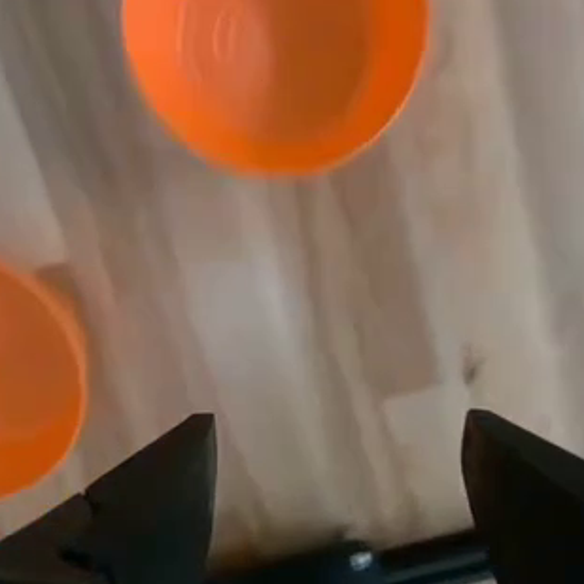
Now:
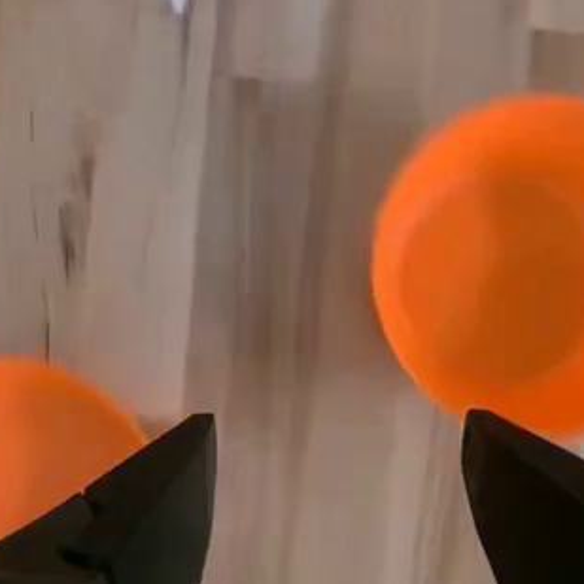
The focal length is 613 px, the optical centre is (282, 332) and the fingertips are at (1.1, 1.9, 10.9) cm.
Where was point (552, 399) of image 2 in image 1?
[354, 124]
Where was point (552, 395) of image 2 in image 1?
[353, 121]
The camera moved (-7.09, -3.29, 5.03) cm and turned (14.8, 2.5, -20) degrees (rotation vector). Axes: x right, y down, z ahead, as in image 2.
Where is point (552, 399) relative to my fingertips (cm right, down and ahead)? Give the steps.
Match in image 1: (354, 124)
Lens distortion: small
Without the rotation = (354, 124) rotated by (-14.8, -2.5, 20) degrees = (361, 318)
Shift in x = 361 - 552 = -191 px
Pixels from centre = 361 - 282 = 79 px
Depth = (focal length × move right - pixels from centre × move ahead) / shift = (613 × (-7.09) - 79 × 5.03) / (-191) = (-4346.17 - 397.37) / (-191) = -4743.54 / (-191) = 24.8 cm
Right of the camera = (x - centre x) × depth / focal length = (552 - 282) × 24.8 / 613 = 10.9 cm
Down from the camera = (y - centre y) × depth / focal length = (399 - 332) × 24.8 / 613 = 2.7 cm
Offset = (right, down, depth) - fingertips = (10.9, 2.7, 24.8) - (1.1, 1.9, 10.9) = (9.8, 0.8, 13.9) cm
Would the fingertips close on that exact spot? no
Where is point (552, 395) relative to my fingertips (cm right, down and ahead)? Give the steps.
Match in image 1: (353, 121)
Lens distortion: small
Without the rotation = (353, 121) rotated by (-14.8, -2.5, 20) degrees = (361, 315)
Shift in x = 361 - 552 = -191 px
Pixels from centre = 361 - 282 = 79 px
Depth = (focal length × move right - pixels from centre × move ahead) / shift = (613 × (-7.09) - 79 × 5.03) / (-191) = (-4346.17 - 397.37) / (-191) = -4743.54 / (-191) = 24.8 cm
Right of the camera = (x - centre x) × depth / focal length = (552 - 282) × 24.8 / 613 = 10.9 cm
Down from the camera = (y - centre y) × depth / focal length = (395 - 332) × 24.8 / 613 = 2.5 cm
Offset = (right, down, depth) - fingertips = (10.9, 2.5, 24.8) - (1.1, 1.9, 10.9) = (9.8, 0.6, 13.9) cm
Would the fingertips close on that exact spot? no
